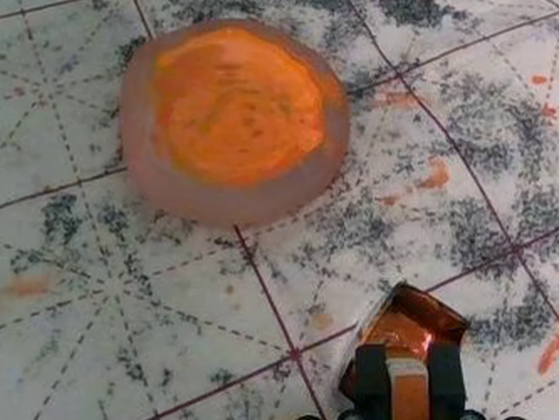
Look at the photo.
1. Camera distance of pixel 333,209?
Roughly 26.8cm
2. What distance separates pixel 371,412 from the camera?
Roughly 15.2cm
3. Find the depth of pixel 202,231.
Roughly 26.5cm
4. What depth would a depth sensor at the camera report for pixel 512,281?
Roughly 25.4cm
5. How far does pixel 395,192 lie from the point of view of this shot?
Roughly 27.0cm
